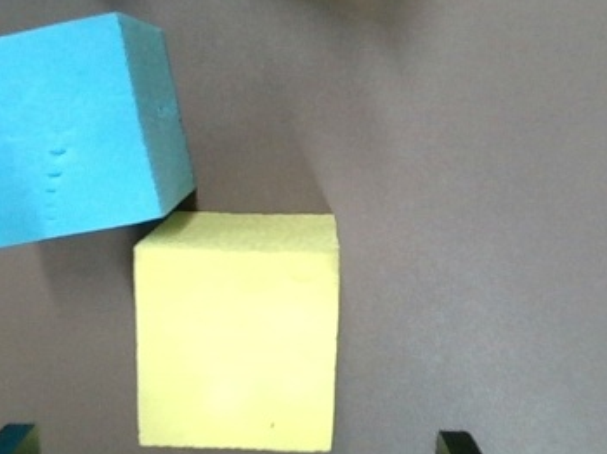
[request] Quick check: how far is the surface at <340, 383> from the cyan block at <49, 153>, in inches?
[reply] Taking depth into account, the surface at <340, 383> and the cyan block at <49, 153> are 5.5 inches apart.
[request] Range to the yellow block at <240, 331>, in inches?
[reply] Seen from the camera, the yellow block at <240, 331> lies at a depth of 7.7 inches.
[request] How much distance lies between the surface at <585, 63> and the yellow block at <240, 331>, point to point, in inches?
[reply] Taking depth into account, the surface at <585, 63> and the yellow block at <240, 331> are 6.0 inches apart.
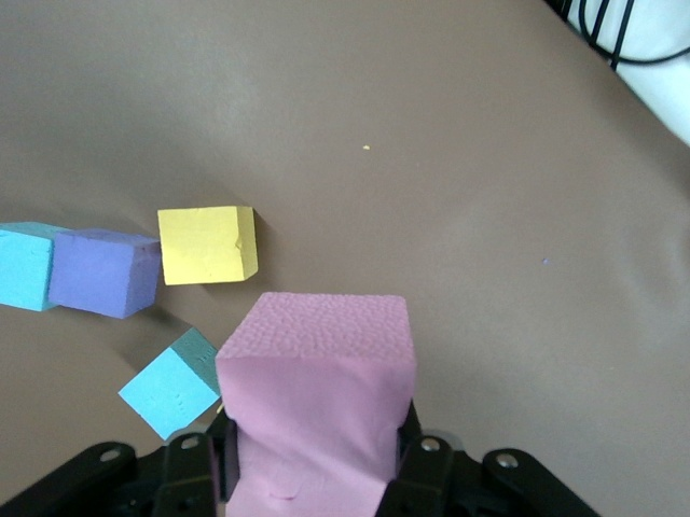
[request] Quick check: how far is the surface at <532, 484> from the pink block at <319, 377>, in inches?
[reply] Taking depth into account, the surface at <532, 484> and the pink block at <319, 377> are 2.3 inches apart.
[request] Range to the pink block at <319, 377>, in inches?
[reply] Seen from the camera, the pink block at <319, 377> lies at a depth of 4.7 inches.
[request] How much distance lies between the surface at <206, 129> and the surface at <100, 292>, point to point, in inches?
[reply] Taking depth into account, the surface at <206, 129> and the surface at <100, 292> are 6.4 inches apart.
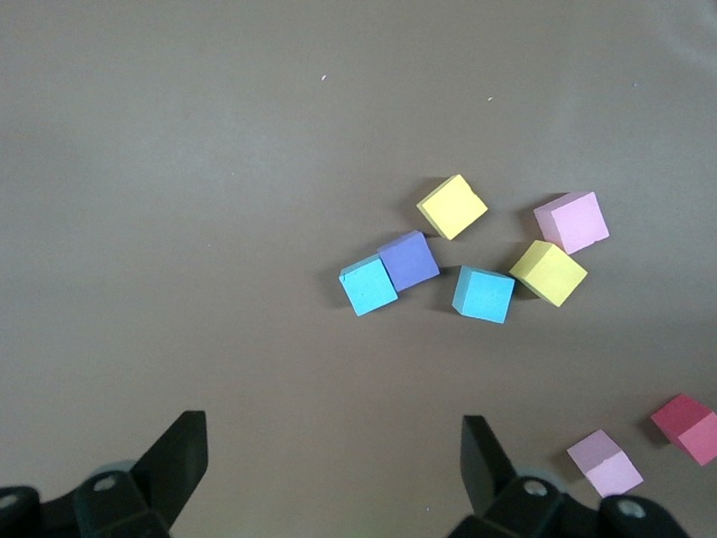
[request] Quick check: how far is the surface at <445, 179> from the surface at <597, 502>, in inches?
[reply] Taking depth into account, the surface at <445, 179> and the surface at <597, 502> are 22.2 inches apart.
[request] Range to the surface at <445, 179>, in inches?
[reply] Seen from the camera, the surface at <445, 179> lies at a depth of 23.9 inches.
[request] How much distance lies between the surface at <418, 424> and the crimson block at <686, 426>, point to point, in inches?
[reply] Taking depth into account, the surface at <418, 424> and the crimson block at <686, 426> are 14.8 inches apart.
